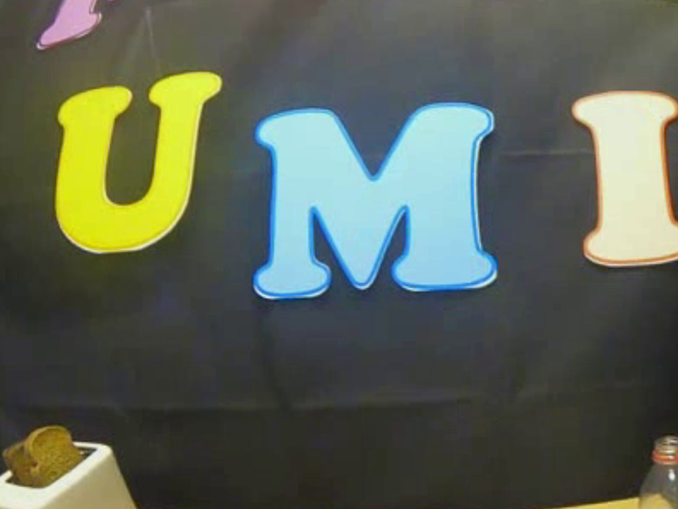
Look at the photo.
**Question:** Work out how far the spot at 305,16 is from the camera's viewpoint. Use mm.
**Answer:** Seen from the camera, the spot at 305,16 lies at a depth of 871 millimeters.

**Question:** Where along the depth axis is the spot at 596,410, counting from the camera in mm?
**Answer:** The camera sees the spot at 596,410 at a depth of 702 millimeters.

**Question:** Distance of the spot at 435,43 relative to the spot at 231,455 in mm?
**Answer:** The 3D distance between the spot at 231,455 and the spot at 435,43 comes to 793 millimeters.

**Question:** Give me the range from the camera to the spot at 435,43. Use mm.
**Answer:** The spot at 435,43 is at a depth of 823 millimeters.

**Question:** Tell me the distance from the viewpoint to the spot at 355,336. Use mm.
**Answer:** The camera is separated from the spot at 355,336 by 797 millimeters.

